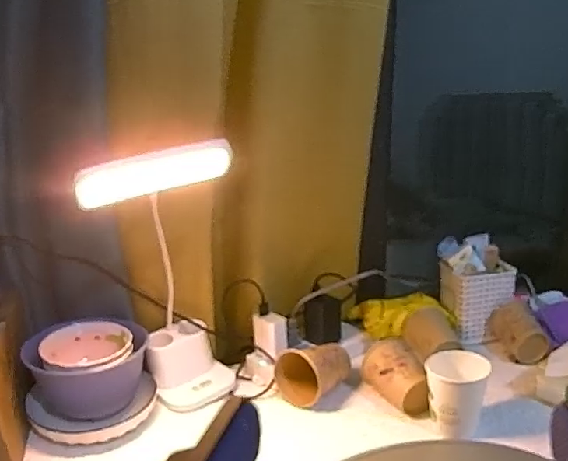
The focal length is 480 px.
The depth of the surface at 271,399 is 57.0 cm.
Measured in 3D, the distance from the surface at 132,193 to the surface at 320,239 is 30.7 cm.
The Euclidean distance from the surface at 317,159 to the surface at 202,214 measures 16.8 cm.
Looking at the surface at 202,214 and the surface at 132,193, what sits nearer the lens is the surface at 132,193.
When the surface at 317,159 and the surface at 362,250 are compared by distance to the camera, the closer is the surface at 317,159.
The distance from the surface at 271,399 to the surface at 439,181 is 51.9 cm.
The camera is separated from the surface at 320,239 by 67.0 cm.
